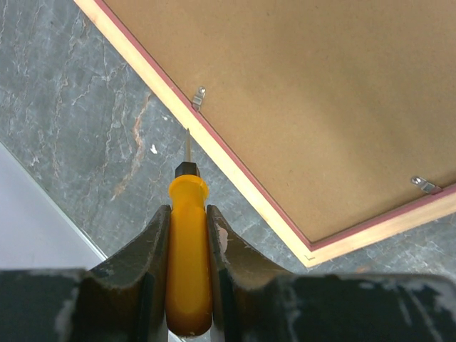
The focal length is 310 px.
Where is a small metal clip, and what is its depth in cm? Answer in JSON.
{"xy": [429, 188], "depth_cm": 23.4}
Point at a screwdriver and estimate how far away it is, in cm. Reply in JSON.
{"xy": [187, 285], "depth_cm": 9.5}
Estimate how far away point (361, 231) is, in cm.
26.2
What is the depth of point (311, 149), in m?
0.255
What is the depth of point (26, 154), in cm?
39.6
